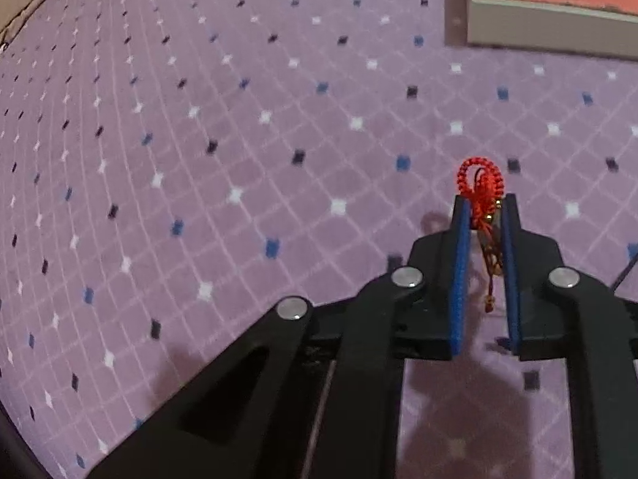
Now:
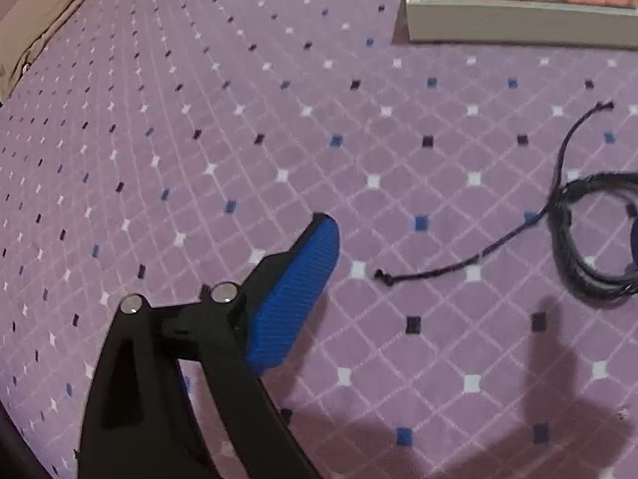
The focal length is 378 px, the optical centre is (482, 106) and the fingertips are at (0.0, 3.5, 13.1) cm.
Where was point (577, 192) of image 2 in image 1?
out of view
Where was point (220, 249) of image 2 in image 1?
[265, 304]
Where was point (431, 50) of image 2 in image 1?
[492, 55]
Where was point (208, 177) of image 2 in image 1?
[234, 206]
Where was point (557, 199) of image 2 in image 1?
out of view
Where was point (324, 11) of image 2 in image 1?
[356, 0]
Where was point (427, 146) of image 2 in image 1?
[513, 171]
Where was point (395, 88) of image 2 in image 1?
[462, 99]
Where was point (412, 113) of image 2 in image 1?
[488, 130]
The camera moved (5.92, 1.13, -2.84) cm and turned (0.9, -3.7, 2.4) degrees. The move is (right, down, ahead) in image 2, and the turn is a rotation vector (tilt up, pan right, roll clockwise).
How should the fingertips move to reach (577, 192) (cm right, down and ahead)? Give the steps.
In image 1: out of view, so can't triangulate
Depth by eye ~ 18.3 cm
Right of the camera ~ 4.8 cm
Down from the camera ~ 4.3 cm
Offset = (right, down, depth) - fingertips = (4.8, 4.3, 18.3) - (0.0, 3.5, 13.1) = (4.8, 0.8, 5.2) cm
Between the fingers? no
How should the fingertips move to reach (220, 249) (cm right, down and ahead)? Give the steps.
In image 1: (265, 304)
Lens distortion: too large to triangulate
Depth by eye ~ 14.8 cm
Right of the camera ~ -13.4 cm
Down from the camera ~ 7.3 cm
Offset = (right, down, depth) - fingertips = (-13.4, 7.3, 14.8) - (0.0, 3.5, 13.1) = (-13.4, 3.8, 1.7) cm
Between the fingers? no
